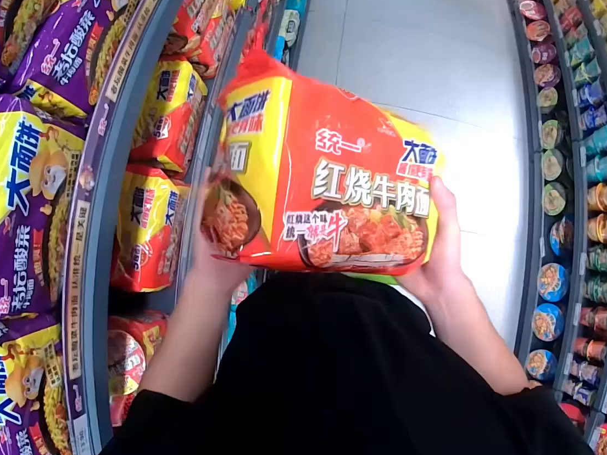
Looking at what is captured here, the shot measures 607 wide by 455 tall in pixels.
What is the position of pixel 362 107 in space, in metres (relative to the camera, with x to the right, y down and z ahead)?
(0.045, -0.096, 0.254)

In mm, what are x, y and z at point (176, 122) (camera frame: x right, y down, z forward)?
(-235, -199, 573)

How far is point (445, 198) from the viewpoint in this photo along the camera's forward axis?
1.015ft

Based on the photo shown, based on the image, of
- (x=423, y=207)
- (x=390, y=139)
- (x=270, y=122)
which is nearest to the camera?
(x=270, y=122)

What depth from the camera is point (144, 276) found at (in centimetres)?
53.6

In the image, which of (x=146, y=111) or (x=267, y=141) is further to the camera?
(x=146, y=111)

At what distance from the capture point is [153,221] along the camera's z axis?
1.785ft

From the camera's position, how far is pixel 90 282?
327mm

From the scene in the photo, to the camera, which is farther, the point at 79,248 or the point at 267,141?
the point at 79,248

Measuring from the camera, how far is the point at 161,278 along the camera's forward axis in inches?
22.81

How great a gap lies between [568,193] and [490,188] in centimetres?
58.9

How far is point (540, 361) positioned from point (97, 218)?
1.828m

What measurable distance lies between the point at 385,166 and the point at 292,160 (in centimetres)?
9.1

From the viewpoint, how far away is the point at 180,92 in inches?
22.46

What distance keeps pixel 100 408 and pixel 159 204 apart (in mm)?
344

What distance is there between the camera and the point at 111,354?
0.455m

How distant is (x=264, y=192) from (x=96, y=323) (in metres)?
0.278

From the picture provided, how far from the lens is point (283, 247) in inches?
8.70

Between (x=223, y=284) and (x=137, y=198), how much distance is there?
26.7cm

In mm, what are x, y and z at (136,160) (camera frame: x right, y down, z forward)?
(-308, -131, 565)

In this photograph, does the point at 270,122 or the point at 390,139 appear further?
the point at 390,139

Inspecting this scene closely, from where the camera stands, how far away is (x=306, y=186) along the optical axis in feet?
0.746

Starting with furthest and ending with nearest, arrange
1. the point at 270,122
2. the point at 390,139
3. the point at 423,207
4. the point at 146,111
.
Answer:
1. the point at 146,111
2. the point at 423,207
3. the point at 390,139
4. the point at 270,122
